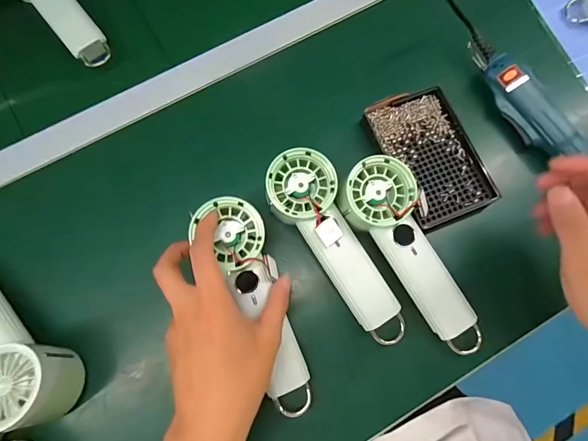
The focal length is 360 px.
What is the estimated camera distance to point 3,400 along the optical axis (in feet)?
0.903

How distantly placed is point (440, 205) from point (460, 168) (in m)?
0.047

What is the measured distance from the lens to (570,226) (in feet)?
0.874

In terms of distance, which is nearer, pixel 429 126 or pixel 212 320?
pixel 212 320

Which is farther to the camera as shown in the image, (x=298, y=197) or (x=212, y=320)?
(x=298, y=197)

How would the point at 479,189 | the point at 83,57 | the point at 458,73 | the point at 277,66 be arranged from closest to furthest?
the point at 479,189, the point at 83,57, the point at 458,73, the point at 277,66

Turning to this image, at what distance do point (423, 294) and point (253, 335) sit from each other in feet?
0.525

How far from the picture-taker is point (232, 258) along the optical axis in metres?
0.313

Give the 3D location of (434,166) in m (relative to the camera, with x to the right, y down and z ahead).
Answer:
(0.147, -0.057, 0.374)

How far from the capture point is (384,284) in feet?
1.103

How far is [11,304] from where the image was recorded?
337 mm

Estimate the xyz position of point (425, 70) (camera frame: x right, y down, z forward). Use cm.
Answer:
(18.5, -21.2, 50.5)

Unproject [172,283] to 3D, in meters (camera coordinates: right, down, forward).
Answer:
(-0.095, 0.050, 0.281)

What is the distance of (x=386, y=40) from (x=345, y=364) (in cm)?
43.7

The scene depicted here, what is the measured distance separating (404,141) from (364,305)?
17.7cm

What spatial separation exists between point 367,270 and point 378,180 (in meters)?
0.084

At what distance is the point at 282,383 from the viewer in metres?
0.314

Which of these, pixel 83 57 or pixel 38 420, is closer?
pixel 38 420

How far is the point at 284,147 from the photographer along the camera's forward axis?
57.5 centimetres

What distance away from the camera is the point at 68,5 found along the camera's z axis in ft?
1.365

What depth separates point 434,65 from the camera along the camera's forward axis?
496mm

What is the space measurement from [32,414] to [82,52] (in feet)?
1.212

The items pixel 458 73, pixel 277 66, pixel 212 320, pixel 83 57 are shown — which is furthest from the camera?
pixel 277 66
